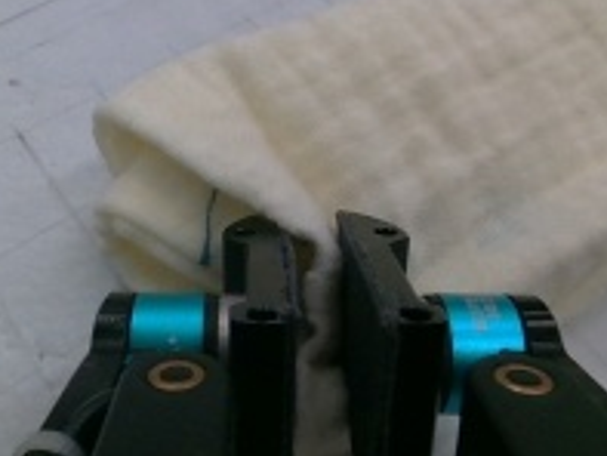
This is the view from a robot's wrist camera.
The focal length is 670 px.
<question>Could you estimate how far point [516, 371] is from the camera in cm? Use a full sentence.</question>
<answer>The image puts point [516, 371] at a depth of 7 centimeters.</answer>
<question>closer one? point [186, 140] / point [84, 66]
Use a full sentence.</question>
<answer>Between point [84, 66] and point [186, 140], the nearer to the camera turns out to be point [186, 140].</answer>
<question>Of point [281, 386] and point [513, 137], which lies nearer to the camera? Use a full sentence.</question>
<answer>Comparing how far point [281, 386] and point [513, 137] are from the camera, the nearer is point [281, 386].</answer>
